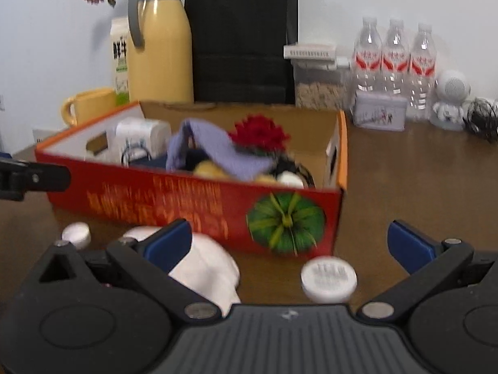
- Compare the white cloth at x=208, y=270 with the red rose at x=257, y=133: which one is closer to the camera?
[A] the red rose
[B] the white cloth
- B
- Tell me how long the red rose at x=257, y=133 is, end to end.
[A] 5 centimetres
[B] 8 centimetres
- A
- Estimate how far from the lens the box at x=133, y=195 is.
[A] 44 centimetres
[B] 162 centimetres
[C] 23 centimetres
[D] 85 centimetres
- C
